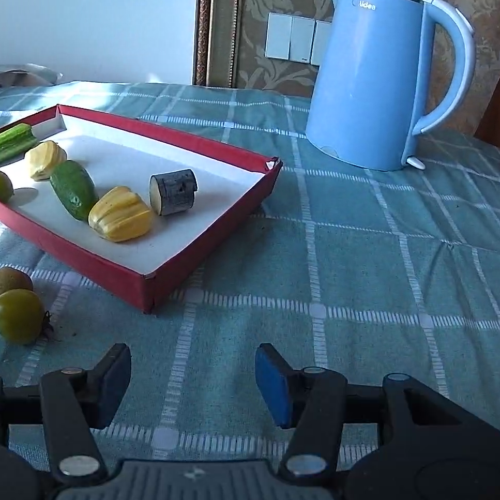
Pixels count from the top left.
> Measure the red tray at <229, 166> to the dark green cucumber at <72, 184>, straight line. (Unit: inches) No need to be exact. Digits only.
6
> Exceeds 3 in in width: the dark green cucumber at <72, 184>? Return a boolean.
false
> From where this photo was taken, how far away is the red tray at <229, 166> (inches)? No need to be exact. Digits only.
15
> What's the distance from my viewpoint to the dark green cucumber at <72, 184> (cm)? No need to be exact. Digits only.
31
